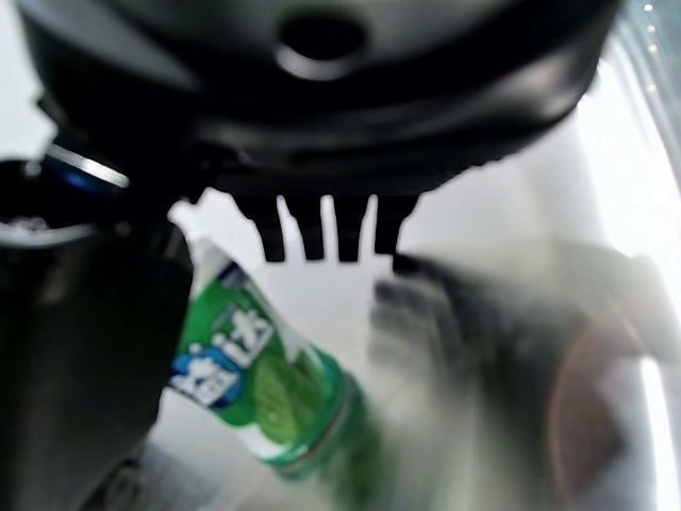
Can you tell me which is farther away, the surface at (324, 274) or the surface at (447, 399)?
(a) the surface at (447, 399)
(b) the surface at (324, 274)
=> b
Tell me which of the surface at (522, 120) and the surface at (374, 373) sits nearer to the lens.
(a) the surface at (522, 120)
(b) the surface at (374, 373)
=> a
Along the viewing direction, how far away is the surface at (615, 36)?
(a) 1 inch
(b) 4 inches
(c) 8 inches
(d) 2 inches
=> c
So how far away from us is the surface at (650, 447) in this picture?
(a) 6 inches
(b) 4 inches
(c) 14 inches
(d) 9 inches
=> b
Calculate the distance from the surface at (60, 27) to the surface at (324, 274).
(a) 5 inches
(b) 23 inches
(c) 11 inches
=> a
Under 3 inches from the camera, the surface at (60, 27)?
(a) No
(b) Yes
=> b
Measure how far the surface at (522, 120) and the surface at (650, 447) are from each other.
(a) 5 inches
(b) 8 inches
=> a
